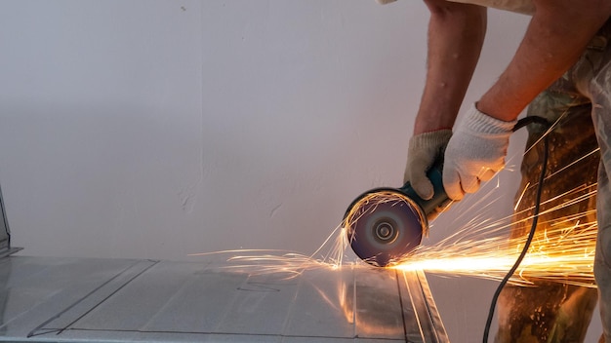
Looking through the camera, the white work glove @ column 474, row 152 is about 1338 millimeters away.
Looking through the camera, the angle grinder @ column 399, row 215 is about 1366 millimeters away.
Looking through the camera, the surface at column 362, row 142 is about 1748 millimeters away.
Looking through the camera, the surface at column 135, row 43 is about 1720 millimeters away.
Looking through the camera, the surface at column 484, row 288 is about 1815 millimeters away.
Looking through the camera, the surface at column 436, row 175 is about 1405 millimeters away.
